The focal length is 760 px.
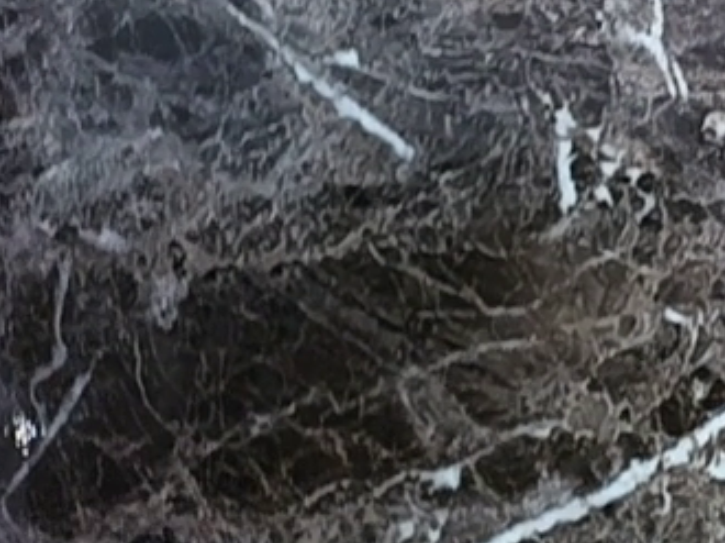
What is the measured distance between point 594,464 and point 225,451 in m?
0.110

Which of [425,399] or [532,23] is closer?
[425,399]

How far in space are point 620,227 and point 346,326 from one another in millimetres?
99

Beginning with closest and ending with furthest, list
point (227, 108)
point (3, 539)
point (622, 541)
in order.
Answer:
point (3, 539) < point (622, 541) < point (227, 108)

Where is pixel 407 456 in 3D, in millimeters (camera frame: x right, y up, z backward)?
(12, -53, -214)

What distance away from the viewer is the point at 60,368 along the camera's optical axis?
0.208m

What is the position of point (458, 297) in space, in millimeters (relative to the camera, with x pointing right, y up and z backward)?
(29, -8, -230)

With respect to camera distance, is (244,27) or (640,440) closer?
(640,440)

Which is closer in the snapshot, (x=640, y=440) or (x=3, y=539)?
(x=3, y=539)

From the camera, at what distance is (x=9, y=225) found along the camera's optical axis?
21.8 cm

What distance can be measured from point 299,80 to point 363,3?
0.130ft

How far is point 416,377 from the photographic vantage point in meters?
0.222

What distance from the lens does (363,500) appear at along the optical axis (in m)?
0.210

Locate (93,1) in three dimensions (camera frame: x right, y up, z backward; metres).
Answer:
(-0.097, 0.091, -0.243)

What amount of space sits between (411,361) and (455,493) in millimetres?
41

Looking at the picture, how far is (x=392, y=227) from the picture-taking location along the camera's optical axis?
0.234 meters

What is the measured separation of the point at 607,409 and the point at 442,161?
9.6 cm

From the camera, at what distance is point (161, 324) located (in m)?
0.216

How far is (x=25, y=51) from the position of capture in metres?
0.234

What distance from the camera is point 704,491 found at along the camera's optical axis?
0.221 metres

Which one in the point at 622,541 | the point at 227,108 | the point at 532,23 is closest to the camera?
the point at 622,541

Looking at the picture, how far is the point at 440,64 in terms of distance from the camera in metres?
0.254

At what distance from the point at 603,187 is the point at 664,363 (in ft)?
0.210
